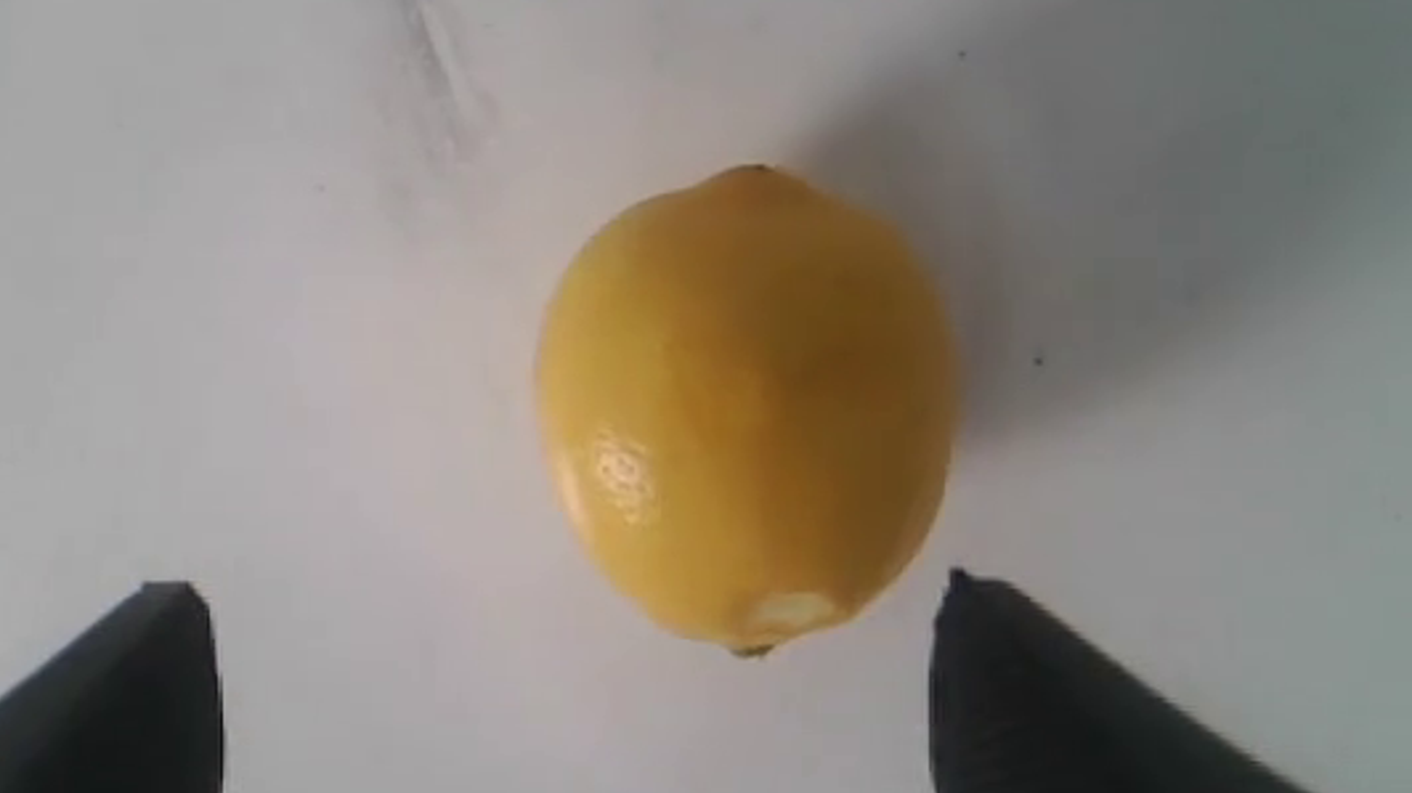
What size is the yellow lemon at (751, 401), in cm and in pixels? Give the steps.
True span ≈ 5.9 cm
Edge pixels: (673, 196), (837, 624)
Span in pixels = √((837 - 673)² + (624 - 196)²) = 458 px
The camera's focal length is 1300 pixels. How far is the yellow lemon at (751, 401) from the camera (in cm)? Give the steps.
Distance = focal length × true span / span in pixels = 1300 × 5.9 / 458 = 16.7 cm
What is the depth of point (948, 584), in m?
0.208
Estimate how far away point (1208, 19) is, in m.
0.189
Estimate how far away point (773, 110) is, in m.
0.204
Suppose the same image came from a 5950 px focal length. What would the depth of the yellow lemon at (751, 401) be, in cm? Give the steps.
Distance = focal length × true span / span in pixels = 5950 × 5.9 / 458 = 76.6 cm
